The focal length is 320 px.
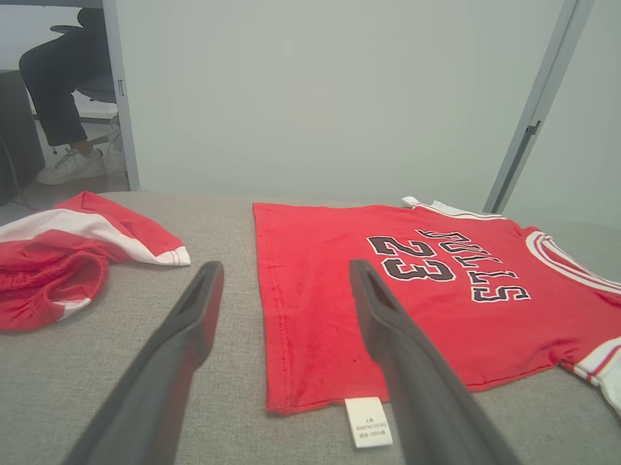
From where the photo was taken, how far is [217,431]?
0.200m

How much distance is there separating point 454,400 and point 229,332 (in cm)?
23.2

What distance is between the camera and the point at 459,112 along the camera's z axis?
0.819 m

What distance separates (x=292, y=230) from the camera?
0.423 meters

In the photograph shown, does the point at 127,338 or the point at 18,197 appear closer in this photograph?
the point at 127,338

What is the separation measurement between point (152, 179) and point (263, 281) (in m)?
0.685

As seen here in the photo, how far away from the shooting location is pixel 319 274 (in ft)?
1.114

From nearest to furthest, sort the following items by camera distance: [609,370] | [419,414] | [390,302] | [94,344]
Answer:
[419,414] < [390,302] < [94,344] < [609,370]

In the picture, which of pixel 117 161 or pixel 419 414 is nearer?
pixel 419 414

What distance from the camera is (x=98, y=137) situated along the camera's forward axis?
5.233 ft

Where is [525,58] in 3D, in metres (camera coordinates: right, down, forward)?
(0.502, -0.408, 0.770)

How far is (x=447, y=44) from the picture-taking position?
0.747 metres

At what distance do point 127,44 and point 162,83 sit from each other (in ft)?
0.346

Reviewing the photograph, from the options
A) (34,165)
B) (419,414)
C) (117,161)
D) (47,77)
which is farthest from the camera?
(117,161)

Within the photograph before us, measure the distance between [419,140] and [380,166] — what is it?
0.116 metres

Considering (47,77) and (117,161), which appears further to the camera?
(117,161)

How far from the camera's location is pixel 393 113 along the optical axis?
0.809 meters

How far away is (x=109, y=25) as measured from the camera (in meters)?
0.667

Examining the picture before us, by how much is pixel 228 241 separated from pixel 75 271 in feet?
0.531

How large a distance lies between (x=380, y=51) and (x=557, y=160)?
57.8cm

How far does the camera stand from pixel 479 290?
35.1 cm

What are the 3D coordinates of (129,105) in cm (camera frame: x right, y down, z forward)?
(-44.2, -31.2, 75.9)

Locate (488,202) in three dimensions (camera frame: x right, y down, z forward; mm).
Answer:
(511, -85, 944)
